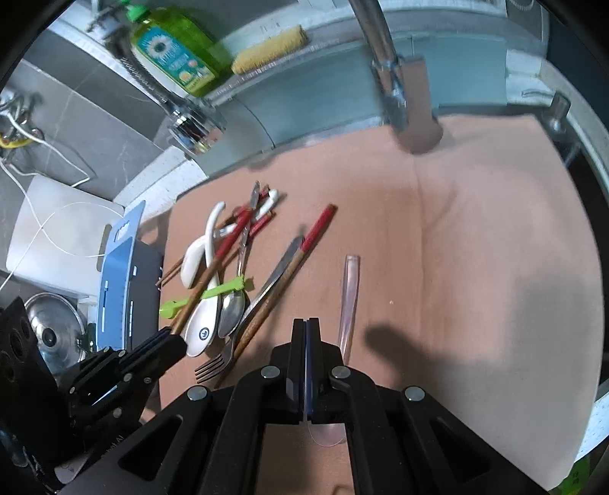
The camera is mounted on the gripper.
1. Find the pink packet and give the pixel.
There isn't a pink packet in this view.
